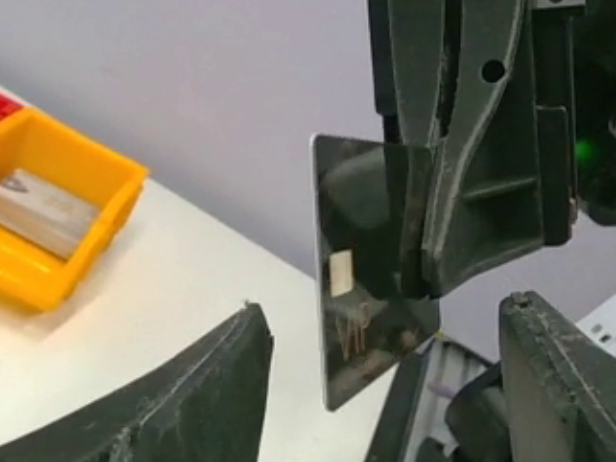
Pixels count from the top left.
(1) Tell me how far the end effector's fingertips are from the black credit card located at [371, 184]. Give it in mm. Digits only.
Solution: 66
